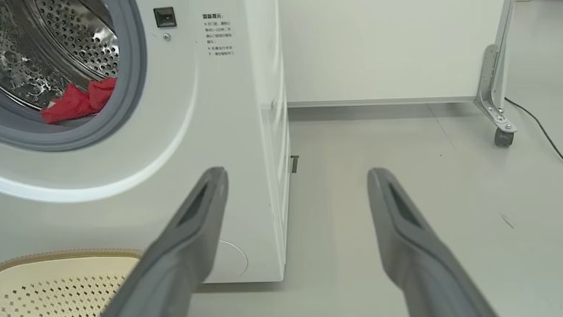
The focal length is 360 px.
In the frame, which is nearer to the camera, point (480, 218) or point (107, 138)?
point (107, 138)

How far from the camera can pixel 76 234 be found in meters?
0.52

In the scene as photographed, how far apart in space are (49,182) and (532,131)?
1104mm

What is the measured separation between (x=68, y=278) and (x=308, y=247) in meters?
0.39

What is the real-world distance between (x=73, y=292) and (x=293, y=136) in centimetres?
67.3

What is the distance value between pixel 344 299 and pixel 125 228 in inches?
13.84

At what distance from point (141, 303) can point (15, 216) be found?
1.853 ft

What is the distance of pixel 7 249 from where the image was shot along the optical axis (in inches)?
21.14

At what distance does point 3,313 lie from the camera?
484 millimetres

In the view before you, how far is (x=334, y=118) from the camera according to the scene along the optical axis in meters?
1.11

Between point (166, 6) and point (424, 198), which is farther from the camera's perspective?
point (424, 198)

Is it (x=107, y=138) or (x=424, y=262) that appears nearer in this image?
(x=424, y=262)

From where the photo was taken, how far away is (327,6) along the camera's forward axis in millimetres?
887

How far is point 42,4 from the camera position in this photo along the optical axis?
0.70m

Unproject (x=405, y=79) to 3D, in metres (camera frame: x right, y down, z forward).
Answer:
(0.335, -0.217, 0.974)

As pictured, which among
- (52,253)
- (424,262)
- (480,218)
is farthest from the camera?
(480,218)

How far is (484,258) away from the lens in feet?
1.97

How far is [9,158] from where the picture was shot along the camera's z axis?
0.47 meters

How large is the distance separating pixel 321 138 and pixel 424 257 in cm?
93.1

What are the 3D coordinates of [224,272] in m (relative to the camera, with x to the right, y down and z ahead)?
(-0.091, 0.180, 0.555)

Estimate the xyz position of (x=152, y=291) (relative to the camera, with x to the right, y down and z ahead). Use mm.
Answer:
(-25, 26, 69)

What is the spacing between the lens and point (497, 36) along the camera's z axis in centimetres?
90.9

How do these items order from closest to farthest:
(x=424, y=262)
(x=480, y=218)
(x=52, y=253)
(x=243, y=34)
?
(x=424, y=262), (x=243, y=34), (x=52, y=253), (x=480, y=218)
